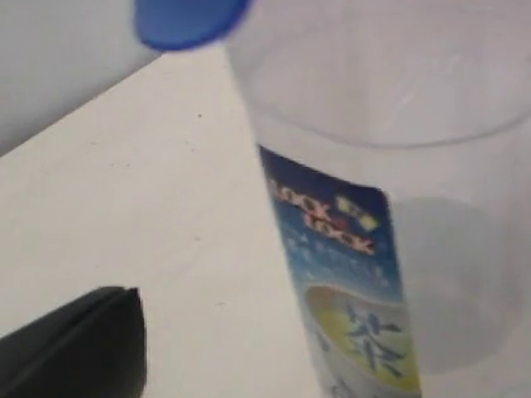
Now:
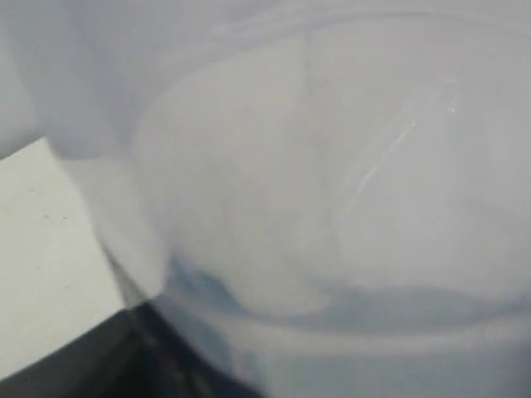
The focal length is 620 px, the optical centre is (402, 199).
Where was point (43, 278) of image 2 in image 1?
[128, 219]
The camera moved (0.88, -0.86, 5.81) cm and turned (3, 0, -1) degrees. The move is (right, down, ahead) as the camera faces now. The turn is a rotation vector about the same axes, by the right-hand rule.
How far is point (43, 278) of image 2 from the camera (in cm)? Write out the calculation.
Same point in image 1: (128, 219)
Lens distortion: too large to triangulate
Estimated depth ≈ 26.0 cm
